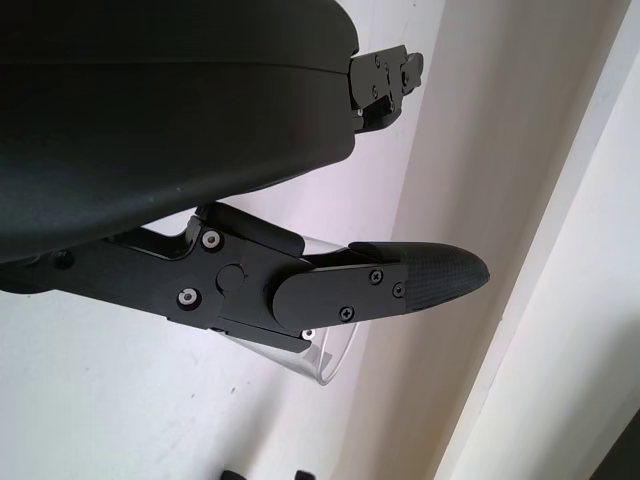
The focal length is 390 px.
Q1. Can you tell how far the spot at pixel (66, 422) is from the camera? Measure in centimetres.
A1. 18.5

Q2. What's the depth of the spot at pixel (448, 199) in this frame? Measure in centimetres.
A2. 57.9

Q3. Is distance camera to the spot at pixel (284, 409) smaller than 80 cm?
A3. Yes.

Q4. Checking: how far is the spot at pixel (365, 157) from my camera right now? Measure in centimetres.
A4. 44.8

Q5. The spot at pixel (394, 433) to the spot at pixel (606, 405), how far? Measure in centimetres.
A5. 35.2

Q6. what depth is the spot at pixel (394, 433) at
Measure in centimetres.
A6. 74.4

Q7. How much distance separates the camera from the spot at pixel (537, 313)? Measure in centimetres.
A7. 55.9

